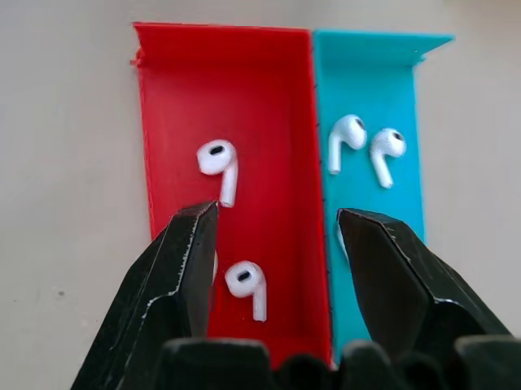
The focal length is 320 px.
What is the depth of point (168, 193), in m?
0.153
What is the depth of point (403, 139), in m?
0.178
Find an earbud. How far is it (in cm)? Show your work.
Position in the image: (348, 130)
Edges: (329, 156), (361, 121)
Span in the image = sqrt((361 - 329)**2 + (156 - 121)**2) = 47 px
Real span ~ 2.4 cm
Depth = focal length * real span / span in the image = 320 * 2.4 / 47 = 16.3 cm
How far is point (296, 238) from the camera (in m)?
0.165
